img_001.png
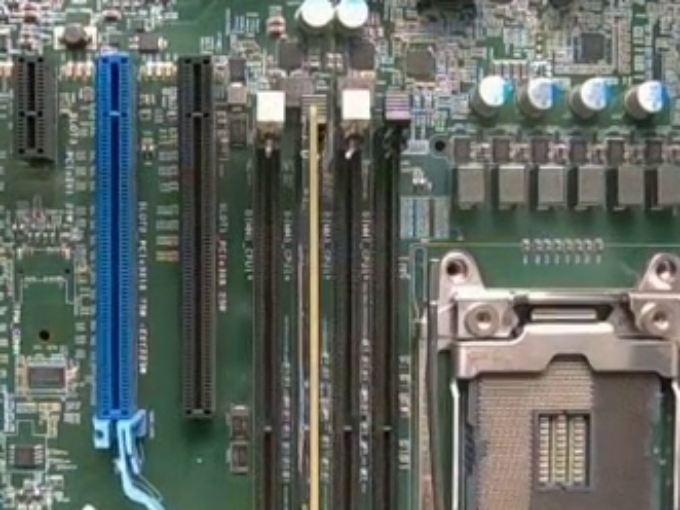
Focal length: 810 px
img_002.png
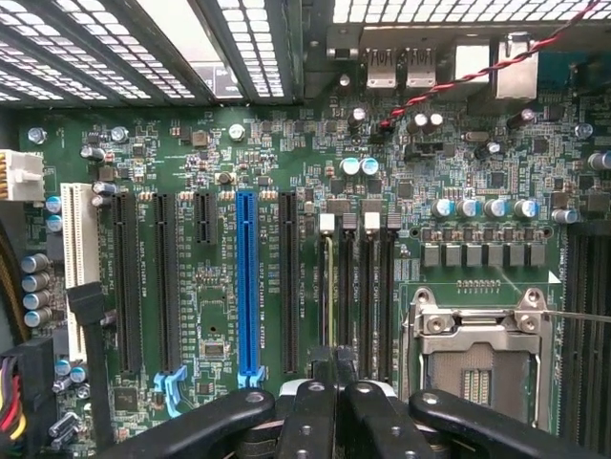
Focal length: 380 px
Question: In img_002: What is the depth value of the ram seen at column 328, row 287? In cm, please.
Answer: 18.8

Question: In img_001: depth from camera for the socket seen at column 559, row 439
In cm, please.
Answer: 21.7

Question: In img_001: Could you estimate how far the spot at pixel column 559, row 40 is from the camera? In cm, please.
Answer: 22.0

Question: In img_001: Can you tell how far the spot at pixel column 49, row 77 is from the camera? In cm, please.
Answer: 19.6

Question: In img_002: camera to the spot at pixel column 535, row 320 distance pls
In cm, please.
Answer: 18.3

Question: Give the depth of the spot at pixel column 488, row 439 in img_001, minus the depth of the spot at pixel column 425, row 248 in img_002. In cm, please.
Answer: 3.2

